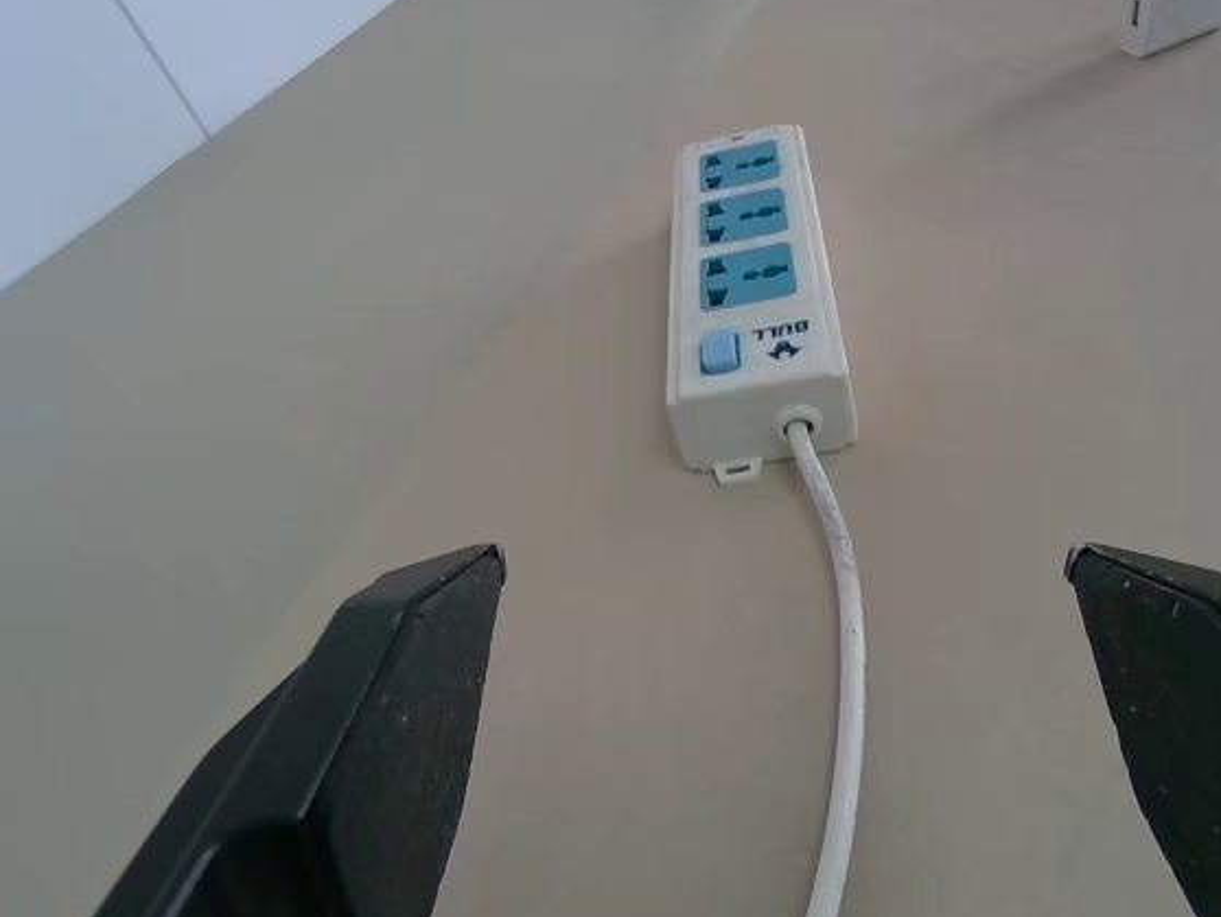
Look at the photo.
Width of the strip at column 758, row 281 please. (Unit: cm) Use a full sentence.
The real width of the strip at column 758, row 281 is roughly 5.4 centimeters.
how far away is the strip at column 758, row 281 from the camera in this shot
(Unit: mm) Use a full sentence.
Looking through the camera, the strip at column 758, row 281 is about 282 millimeters away.
